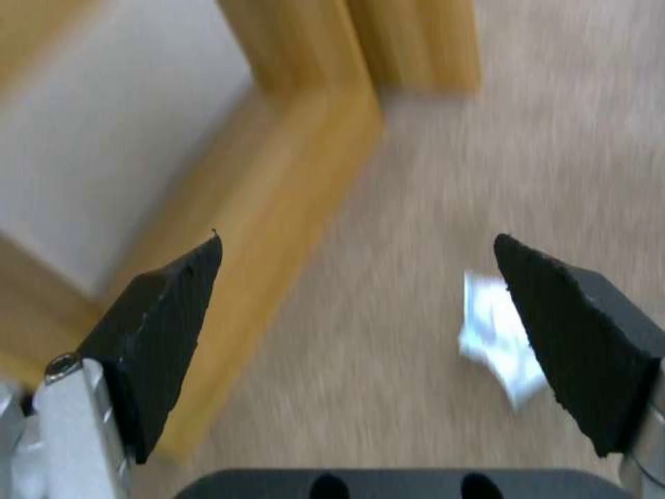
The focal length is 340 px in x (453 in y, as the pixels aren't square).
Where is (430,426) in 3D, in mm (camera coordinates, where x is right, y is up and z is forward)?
(122, -172, 421)

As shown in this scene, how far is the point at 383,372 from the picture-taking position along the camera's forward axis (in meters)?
0.486

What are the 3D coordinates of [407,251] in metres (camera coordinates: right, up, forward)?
(0.121, -0.008, 0.555)

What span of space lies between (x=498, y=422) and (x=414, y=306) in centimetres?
16.3

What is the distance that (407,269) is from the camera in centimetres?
54.0

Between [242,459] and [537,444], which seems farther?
[242,459]

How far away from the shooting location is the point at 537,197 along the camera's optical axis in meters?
0.479

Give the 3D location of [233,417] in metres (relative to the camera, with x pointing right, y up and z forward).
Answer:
(-0.177, -0.229, 0.590)

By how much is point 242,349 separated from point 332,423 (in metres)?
0.199

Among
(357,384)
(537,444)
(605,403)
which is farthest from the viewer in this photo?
(357,384)

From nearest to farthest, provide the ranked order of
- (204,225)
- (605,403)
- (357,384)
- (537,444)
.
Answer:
(605,403)
(537,444)
(357,384)
(204,225)

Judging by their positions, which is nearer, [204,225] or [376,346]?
[376,346]

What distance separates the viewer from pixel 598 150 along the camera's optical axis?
46.4cm

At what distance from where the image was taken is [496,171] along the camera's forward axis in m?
0.534

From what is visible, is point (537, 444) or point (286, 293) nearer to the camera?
point (537, 444)

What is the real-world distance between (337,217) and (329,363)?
22.7cm

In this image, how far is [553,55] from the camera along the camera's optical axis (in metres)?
0.578

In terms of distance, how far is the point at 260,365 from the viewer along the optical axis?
610mm

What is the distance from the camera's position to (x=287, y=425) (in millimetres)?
530

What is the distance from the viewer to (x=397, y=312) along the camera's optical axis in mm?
517

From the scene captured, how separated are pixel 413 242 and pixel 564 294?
473 mm

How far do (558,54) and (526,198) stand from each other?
23.7 centimetres

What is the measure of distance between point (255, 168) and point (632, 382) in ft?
2.265
